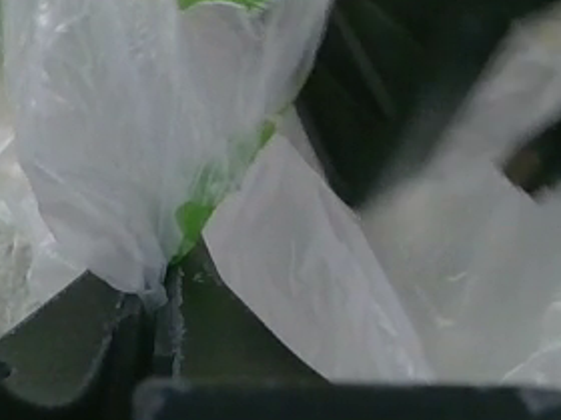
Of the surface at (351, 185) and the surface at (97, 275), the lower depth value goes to the surface at (97, 275).
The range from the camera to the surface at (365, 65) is 5.8 in.
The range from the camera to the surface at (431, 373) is 13.1 in.
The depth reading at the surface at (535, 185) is 6.0 in.
